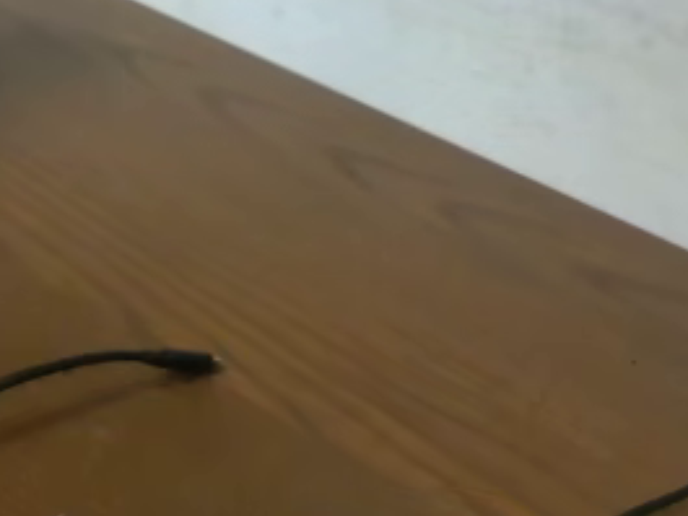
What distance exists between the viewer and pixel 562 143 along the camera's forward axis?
60.6 cm

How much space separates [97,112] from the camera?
58.0cm

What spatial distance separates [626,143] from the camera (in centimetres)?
57.7

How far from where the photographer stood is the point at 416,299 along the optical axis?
0.46m

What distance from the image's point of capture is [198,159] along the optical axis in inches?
21.70

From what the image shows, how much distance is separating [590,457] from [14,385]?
0.802 ft

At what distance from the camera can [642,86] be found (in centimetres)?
55.8

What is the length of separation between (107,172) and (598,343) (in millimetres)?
298

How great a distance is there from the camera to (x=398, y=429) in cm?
36.9

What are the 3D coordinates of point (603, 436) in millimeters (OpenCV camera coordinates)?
(125, 86, 388)

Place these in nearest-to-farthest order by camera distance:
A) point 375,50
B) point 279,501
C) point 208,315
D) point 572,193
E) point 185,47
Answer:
point 279,501 → point 208,315 → point 572,193 → point 375,50 → point 185,47

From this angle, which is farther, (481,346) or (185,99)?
(185,99)

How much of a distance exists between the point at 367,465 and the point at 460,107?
0.36 metres

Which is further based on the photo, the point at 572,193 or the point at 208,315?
the point at 572,193

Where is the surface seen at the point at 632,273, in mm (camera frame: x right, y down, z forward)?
(190, 10, 535)

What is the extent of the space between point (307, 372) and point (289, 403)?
23mm

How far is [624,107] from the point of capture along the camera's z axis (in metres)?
0.57

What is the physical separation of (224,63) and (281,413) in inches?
16.13

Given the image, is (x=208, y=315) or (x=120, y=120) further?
(x=120, y=120)

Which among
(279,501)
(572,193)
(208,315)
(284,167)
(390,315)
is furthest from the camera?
(572,193)

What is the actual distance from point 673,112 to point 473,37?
6.20 inches

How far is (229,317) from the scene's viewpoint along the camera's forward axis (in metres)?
0.42

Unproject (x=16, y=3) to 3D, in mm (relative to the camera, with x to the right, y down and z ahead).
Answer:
(-250, -198, 716)
